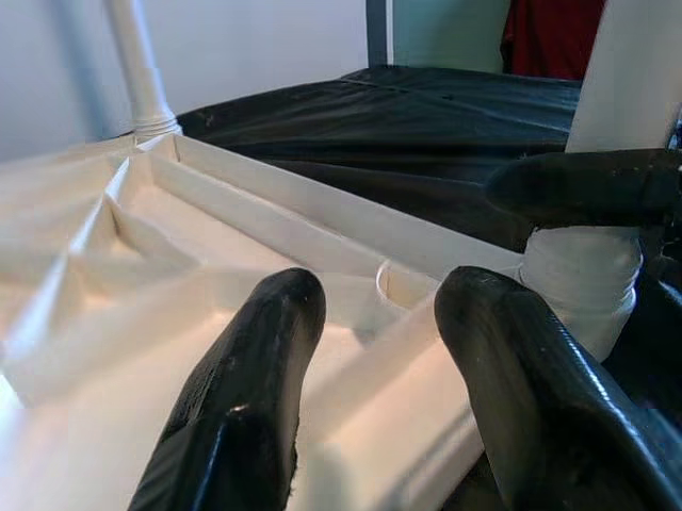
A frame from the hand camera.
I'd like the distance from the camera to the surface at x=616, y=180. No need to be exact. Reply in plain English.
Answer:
The distance between the lens and the surface at x=616, y=180 is 6in.
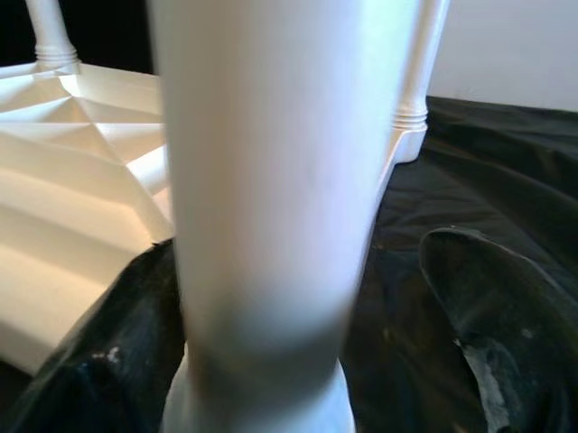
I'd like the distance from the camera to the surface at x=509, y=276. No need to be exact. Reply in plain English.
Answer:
The distance between the lens and the surface at x=509, y=276 is 3in.
